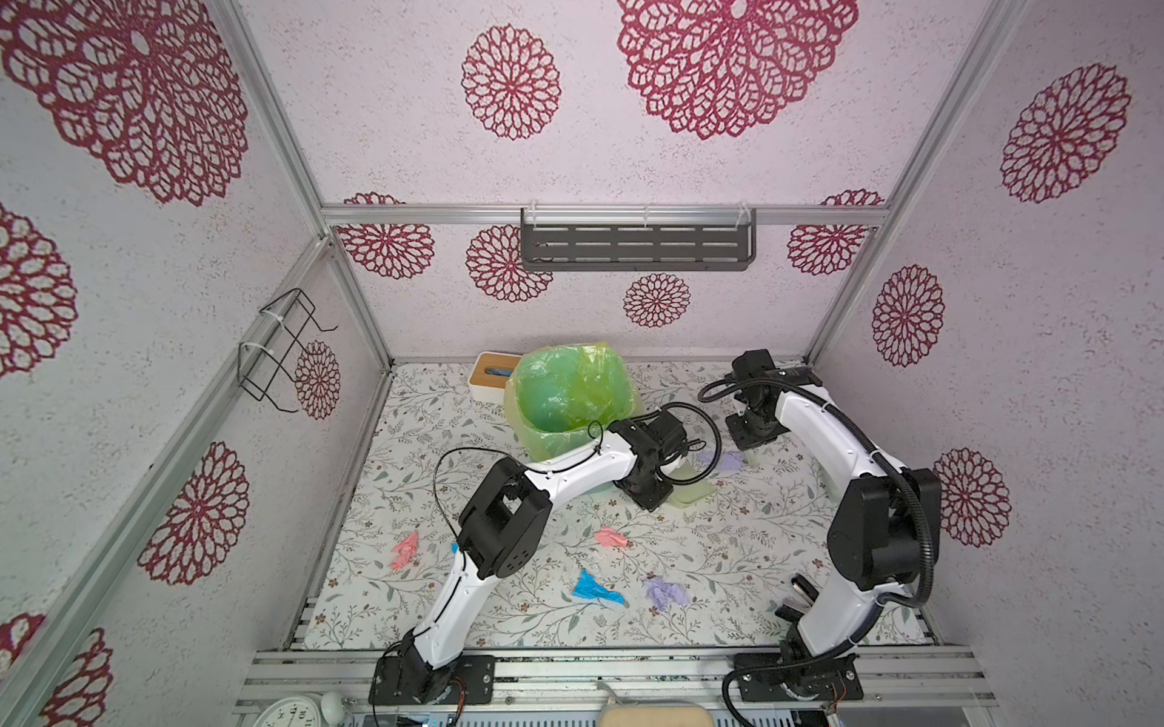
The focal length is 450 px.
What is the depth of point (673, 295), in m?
1.141
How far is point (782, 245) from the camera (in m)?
1.024
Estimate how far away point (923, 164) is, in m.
0.856
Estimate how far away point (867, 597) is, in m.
0.540
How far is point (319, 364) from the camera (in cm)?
97.1
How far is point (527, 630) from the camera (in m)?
0.811
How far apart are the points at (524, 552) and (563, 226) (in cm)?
66.9
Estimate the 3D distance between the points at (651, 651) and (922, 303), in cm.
85.0
